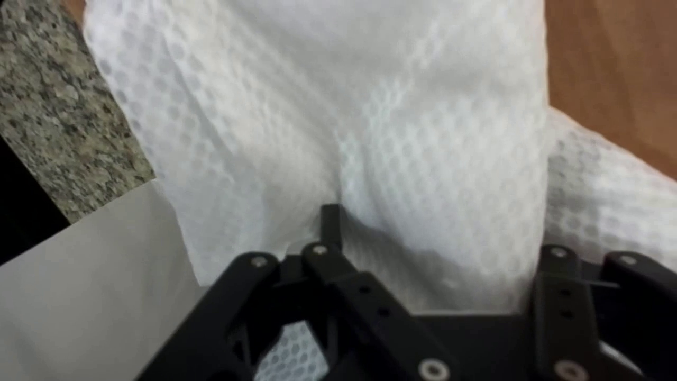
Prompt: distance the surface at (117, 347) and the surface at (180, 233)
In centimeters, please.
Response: 7.9 cm

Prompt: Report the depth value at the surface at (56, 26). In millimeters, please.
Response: 242 mm

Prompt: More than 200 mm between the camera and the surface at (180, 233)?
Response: yep

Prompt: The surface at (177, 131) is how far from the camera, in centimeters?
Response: 13.2 cm

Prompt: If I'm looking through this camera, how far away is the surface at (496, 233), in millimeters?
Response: 117 mm

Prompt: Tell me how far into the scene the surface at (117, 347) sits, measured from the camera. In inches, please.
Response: 8.4 in

